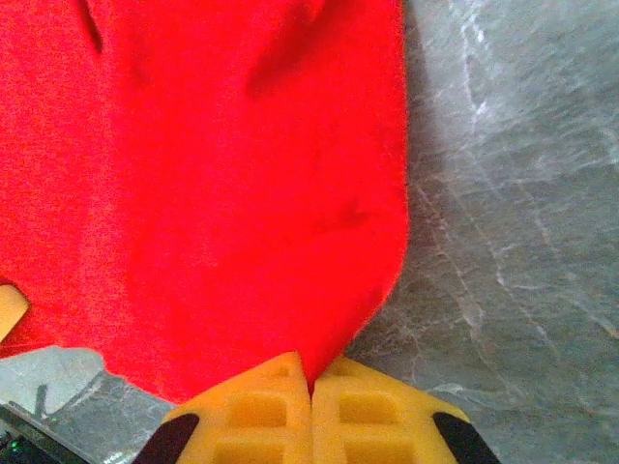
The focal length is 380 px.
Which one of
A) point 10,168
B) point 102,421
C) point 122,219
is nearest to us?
point 122,219

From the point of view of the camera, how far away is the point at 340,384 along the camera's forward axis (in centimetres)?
7.3

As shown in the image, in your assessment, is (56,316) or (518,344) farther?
(56,316)

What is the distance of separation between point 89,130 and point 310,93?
8.7 centimetres

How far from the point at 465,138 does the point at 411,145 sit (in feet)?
0.04

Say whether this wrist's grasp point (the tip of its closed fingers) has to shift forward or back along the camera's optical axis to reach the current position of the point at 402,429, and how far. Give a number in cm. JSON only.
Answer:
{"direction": "back", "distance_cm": 3.4}

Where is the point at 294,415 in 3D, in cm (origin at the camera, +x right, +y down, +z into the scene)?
(-0.3, 3.1, 6.4)

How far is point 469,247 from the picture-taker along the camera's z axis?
82mm

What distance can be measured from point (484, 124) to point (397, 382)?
0.05 m

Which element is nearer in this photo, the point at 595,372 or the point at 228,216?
the point at 595,372

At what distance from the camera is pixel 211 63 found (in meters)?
0.10

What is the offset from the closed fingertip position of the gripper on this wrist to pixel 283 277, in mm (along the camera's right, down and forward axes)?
(-8, -22, 8)

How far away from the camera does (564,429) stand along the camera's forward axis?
3.22 inches

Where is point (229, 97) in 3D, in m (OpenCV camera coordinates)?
(-0.021, -0.034, 0.096)

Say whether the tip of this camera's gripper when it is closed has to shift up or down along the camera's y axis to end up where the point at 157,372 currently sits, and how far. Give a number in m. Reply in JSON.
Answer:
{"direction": "down", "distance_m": 0.021}

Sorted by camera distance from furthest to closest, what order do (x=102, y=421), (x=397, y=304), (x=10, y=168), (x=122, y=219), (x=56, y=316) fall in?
(x=102, y=421) > (x=56, y=316) > (x=10, y=168) > (x=122, y=219) > (x=397, y=304)

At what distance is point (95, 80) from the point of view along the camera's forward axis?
118mm

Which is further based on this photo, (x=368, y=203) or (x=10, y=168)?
(x=10, y=168)

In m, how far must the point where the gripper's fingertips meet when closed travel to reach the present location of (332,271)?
0.03

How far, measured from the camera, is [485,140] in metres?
0.07

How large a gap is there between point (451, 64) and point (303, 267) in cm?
5.7

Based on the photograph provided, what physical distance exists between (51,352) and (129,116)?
22.5 cm

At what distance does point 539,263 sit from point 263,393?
6.0 cm

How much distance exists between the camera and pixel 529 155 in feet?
0.23

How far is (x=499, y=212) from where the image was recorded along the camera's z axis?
7.7 cm

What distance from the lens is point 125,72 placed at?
106mm

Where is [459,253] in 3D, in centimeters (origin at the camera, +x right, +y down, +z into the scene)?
(3.2, 0.6, 8.4)
